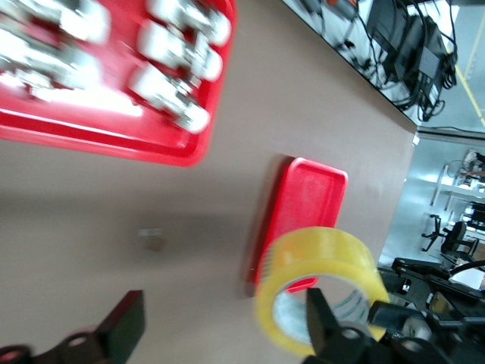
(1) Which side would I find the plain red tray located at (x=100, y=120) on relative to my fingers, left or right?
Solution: left
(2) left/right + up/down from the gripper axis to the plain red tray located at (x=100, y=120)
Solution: left 0.177 m, up 0.126 m
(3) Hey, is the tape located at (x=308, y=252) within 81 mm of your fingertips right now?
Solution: no
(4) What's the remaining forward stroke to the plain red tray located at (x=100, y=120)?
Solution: 0.225 m
